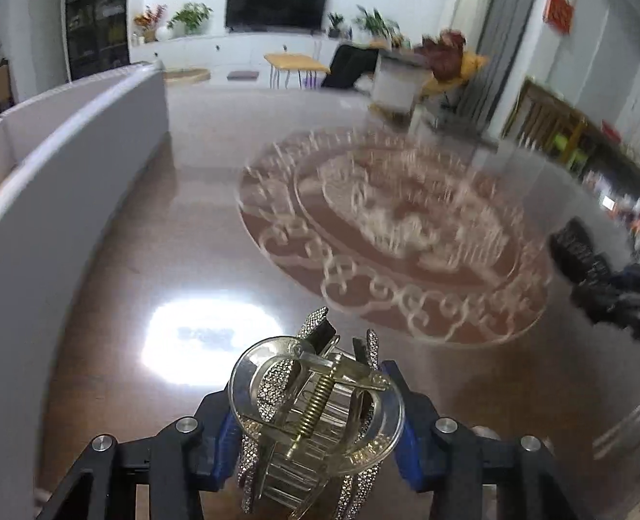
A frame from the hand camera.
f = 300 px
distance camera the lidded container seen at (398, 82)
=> 42.0 cm.
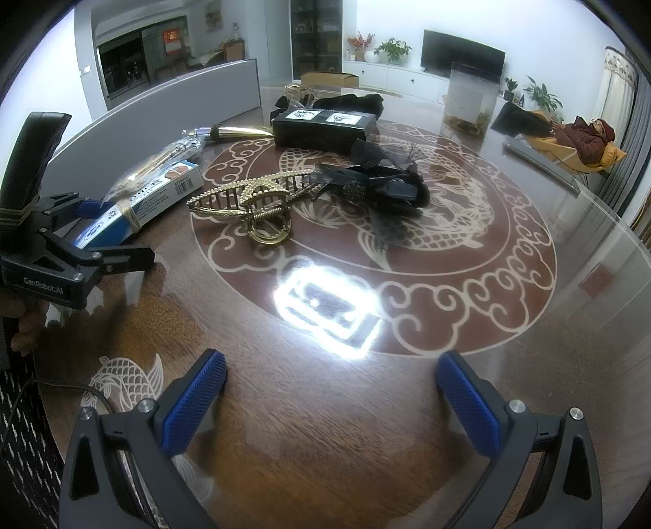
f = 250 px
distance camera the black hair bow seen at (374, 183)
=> 16.0 cm.
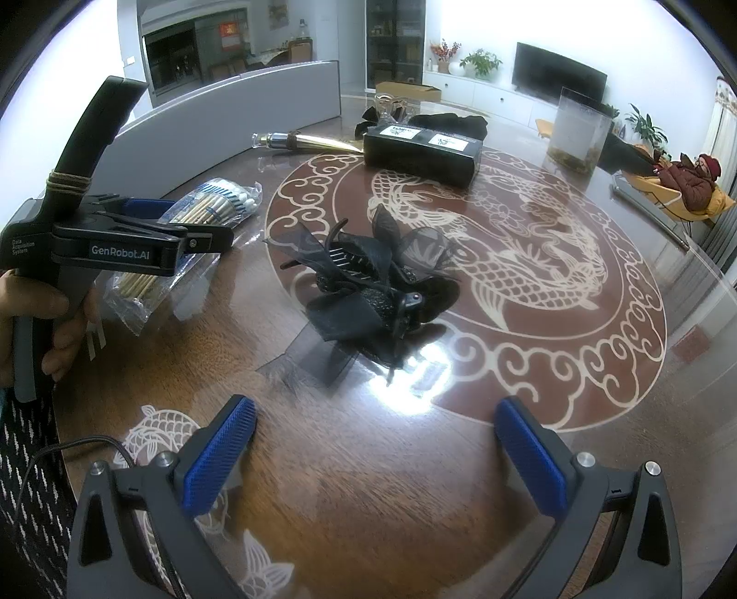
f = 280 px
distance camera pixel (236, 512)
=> 8.7 cm.
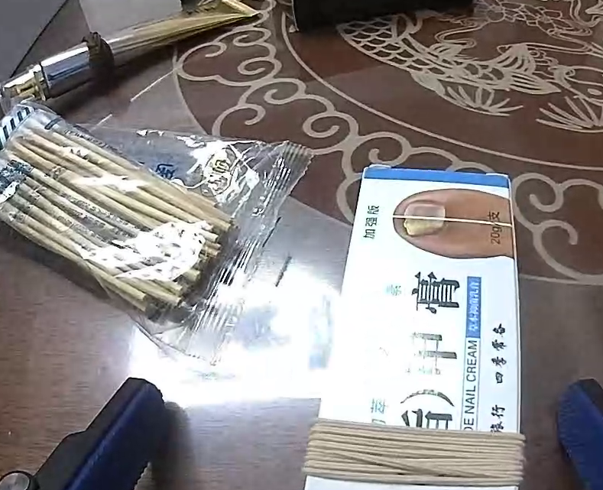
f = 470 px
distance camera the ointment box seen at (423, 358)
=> 9.3 cm.
